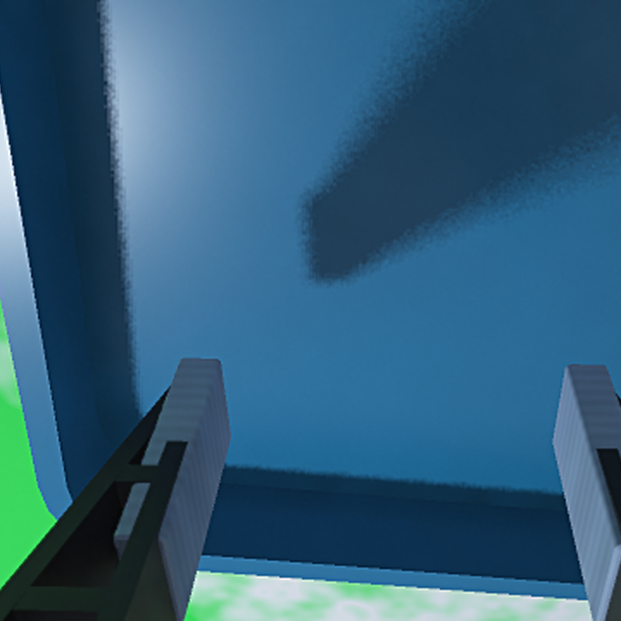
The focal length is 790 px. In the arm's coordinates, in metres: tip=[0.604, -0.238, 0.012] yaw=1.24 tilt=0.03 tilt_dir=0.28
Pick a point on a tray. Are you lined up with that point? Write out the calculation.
Tray: pixel (459, 256)
Spot straight below the gripper: (391, 292)
Gap right in the image ≈ 0.015 m
Gap up in the image ≈ 0.009 m
Image right, in the arm's axes = (cos(yaw), sin(yaw)) = (cos(1.24), sin(1.24)) = (0.325, 0.946)
Image up, in the arm's axes = (-sin(yaw), cos(yaw)) = (-0.946, 0.325)
Move = gap right * image right + gap up * image up = 0.015 * (0.325, 0.946) + 0.009 * (-0.946, 0.325) = (-0.004, 0.017) m
Target = tip + move = (0.604, -0.238) + (-0.004, 0.017) = (0.600, -0.221) m
Distance to move = sqrt((-0.004)^2 + 0.017^2) = 0.017 m
Lined up (within 0.02 m)? 0.017 < 0.02, so yes
